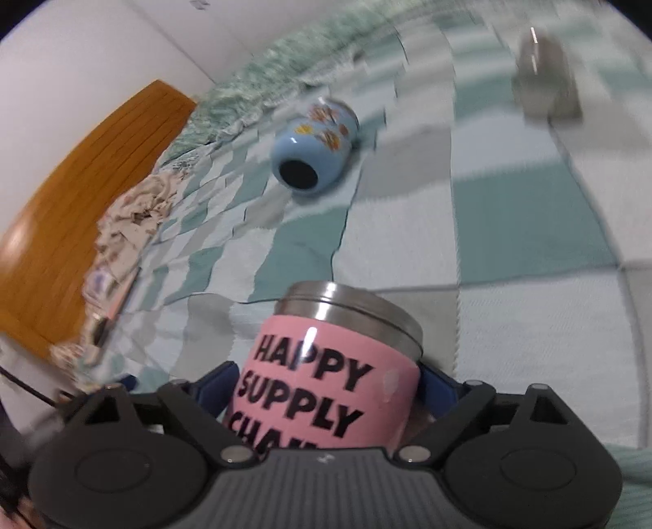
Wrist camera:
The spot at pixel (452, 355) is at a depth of 150 mm.
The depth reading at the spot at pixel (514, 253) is 158 mm.
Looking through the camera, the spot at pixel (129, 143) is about 1296 mm away.
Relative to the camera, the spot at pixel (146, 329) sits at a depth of 413 mm.
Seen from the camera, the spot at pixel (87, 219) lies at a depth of 1098 mm.
